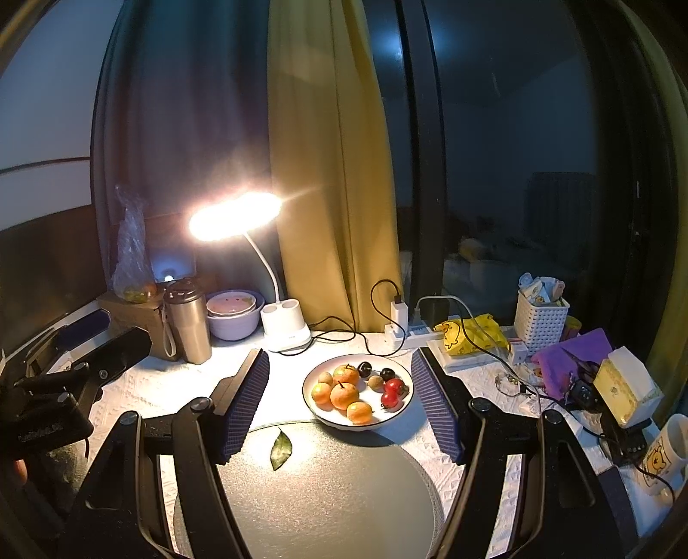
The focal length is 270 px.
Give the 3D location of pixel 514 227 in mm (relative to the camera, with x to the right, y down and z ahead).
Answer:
(436, -137, 554)

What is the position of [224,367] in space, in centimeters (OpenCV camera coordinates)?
(-23.7, 17.5, 48.4)

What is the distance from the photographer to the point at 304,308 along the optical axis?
621 millimetres

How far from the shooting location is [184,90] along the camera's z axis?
0.443m

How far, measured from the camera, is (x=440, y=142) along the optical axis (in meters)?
0.499

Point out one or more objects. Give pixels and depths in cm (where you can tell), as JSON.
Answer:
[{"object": "fruit plate", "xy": [316, 411]}, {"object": "white plate", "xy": [398, 413], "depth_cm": 33.2}, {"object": "grey tray", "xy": [327, 486], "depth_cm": 25.0}]

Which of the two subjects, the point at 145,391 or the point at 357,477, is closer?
the point at 357,477

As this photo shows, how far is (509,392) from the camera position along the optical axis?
36.1 cm

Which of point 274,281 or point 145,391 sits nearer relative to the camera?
point 145,391

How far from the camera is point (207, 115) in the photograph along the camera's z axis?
478 mm

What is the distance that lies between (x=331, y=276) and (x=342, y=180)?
20.0 centimetres

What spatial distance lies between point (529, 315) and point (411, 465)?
36.2 centimetres

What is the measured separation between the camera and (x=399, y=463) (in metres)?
0.278

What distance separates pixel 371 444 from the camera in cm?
31.3

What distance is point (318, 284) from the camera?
585 millimetres

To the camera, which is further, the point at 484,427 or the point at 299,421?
the point at 299,421

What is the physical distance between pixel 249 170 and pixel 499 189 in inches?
22.45

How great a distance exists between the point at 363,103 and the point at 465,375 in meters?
0.532
